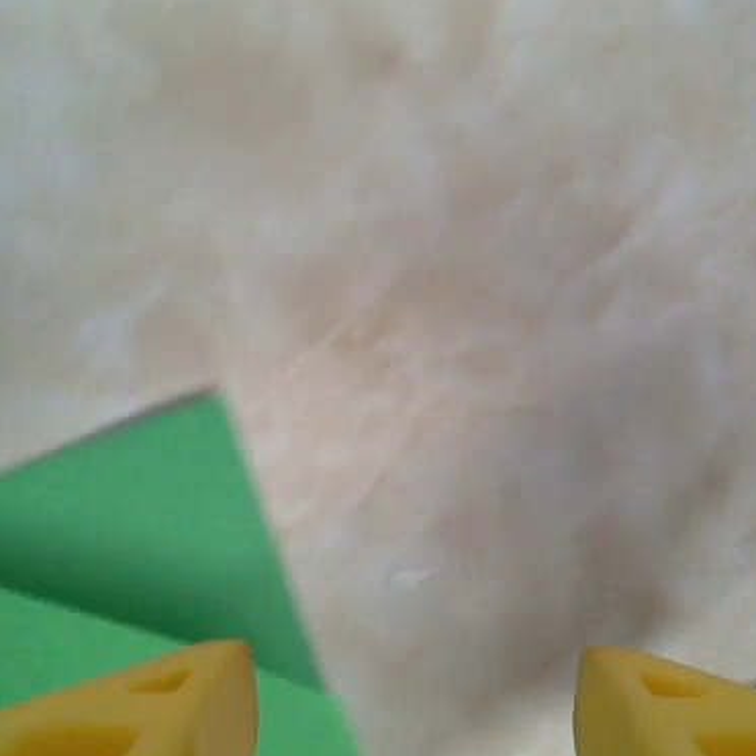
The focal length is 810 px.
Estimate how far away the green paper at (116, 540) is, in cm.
17.3
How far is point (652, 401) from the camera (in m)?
0.316
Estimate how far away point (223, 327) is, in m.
0.196
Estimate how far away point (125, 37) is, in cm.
18.8
